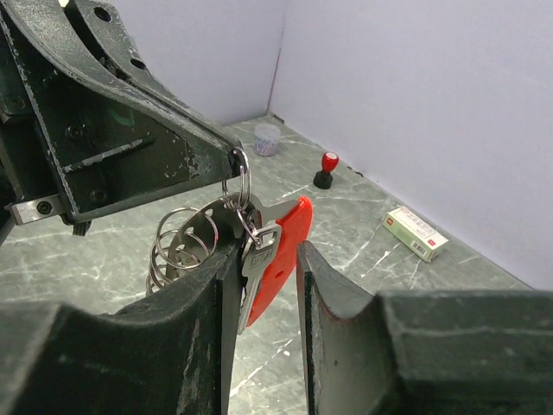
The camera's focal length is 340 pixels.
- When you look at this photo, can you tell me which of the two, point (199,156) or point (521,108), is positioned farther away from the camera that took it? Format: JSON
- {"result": "point (521,108)"}
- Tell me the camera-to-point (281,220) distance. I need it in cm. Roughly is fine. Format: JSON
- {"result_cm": 16}
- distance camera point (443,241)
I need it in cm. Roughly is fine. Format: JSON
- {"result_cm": 63}
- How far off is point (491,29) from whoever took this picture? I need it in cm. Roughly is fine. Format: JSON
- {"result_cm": 56}
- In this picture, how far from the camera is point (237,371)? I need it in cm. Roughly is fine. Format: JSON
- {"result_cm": 42}
